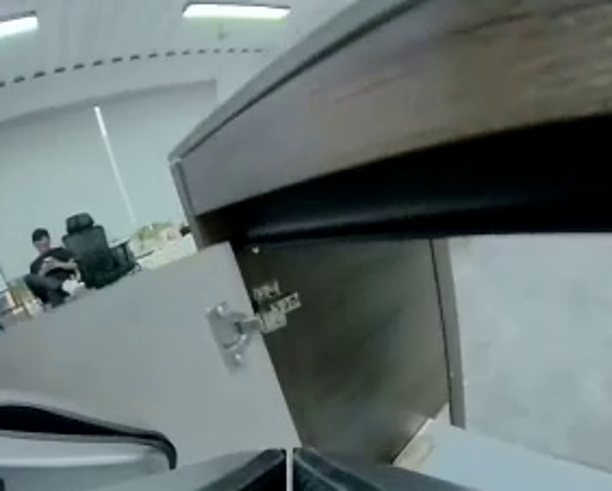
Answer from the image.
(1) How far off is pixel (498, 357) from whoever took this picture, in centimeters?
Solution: Approximately 101.0 centimeters.
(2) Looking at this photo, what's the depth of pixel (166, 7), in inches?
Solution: 105.8 inches from the camera.
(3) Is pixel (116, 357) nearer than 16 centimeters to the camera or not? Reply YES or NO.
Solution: NO
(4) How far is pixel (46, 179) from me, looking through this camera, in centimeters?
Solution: I'd say 314.7 centimeters.
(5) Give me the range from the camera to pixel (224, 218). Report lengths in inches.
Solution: About 12.9 inches.
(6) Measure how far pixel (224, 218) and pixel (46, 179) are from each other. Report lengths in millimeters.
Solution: I get 4090 millimeters.
